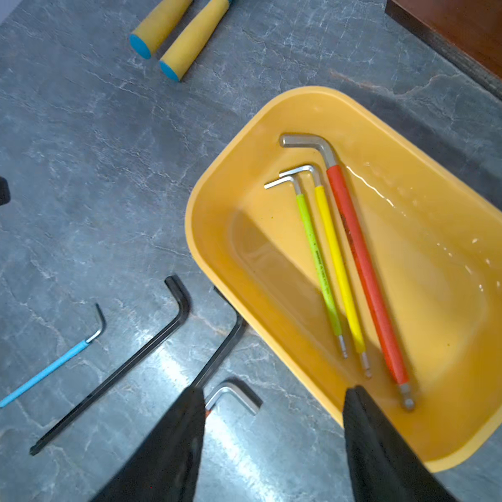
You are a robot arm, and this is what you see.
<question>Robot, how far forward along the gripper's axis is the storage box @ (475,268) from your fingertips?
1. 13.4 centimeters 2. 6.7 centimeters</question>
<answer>1</answer>
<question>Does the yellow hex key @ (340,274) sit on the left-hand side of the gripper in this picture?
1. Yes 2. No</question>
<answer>2</answer>
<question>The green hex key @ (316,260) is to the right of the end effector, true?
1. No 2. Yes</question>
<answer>2</answer>
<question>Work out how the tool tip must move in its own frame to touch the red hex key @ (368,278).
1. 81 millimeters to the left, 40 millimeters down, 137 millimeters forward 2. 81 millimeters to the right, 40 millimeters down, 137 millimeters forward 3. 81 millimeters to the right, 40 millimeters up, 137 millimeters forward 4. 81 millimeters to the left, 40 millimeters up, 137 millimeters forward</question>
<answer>2</answer>
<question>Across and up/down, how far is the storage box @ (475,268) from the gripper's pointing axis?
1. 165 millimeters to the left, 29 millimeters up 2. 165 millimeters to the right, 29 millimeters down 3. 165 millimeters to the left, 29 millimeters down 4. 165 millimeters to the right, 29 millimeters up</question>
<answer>2</answer>
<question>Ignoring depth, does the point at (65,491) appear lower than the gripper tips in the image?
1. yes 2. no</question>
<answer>1</answer>
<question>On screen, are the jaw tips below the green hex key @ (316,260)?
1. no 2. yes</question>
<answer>2</answer>
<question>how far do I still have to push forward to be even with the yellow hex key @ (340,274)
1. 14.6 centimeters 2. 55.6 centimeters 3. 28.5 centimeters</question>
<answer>1</answer>
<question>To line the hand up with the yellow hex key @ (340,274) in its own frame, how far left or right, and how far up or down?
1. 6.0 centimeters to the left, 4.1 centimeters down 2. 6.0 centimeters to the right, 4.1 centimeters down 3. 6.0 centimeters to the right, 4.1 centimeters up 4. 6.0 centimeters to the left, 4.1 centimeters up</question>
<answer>2</answer>
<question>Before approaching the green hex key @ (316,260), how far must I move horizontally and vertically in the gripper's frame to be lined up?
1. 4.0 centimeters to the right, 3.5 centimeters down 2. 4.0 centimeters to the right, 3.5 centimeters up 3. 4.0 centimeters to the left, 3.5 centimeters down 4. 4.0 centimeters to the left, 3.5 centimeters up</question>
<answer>1</answer>
